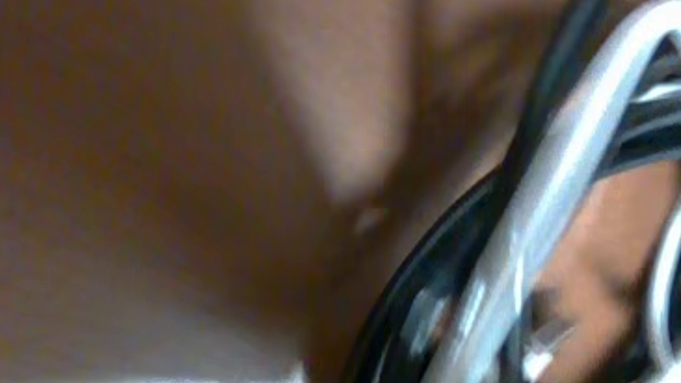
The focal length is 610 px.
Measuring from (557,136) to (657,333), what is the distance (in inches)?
2.63

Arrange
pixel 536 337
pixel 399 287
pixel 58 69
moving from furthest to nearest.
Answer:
pixel 536 337
pixel 399 287
pixel 58 69

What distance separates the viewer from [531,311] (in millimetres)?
120

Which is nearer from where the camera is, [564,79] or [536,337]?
[564,79]

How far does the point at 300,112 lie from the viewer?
0.284ft

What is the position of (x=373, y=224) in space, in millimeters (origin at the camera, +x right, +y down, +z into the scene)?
(5, 5, 98)

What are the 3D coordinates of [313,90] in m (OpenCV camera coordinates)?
(-0.004, -0.014, 0.086)

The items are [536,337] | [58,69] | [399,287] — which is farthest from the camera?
[536,337]

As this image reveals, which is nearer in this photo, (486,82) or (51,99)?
(51,99)

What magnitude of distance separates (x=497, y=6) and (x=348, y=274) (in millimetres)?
48

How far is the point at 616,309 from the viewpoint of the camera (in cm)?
13.4

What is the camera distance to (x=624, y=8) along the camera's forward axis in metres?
0.11

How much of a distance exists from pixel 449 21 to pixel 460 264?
3.7 centimetres

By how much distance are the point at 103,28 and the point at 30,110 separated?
13 millimetres

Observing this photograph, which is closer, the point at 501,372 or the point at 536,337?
the point at 501,372

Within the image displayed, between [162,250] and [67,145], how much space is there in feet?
0.06

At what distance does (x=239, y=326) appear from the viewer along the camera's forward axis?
9.4 centimetres

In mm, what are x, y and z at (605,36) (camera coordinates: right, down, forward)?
(46, -27, 105)

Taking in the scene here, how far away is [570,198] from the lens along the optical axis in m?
0.09

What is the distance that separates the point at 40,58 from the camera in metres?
0.07

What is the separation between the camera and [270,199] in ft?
0.29

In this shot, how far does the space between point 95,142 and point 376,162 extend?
4.0cm

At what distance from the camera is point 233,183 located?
0.283 ft
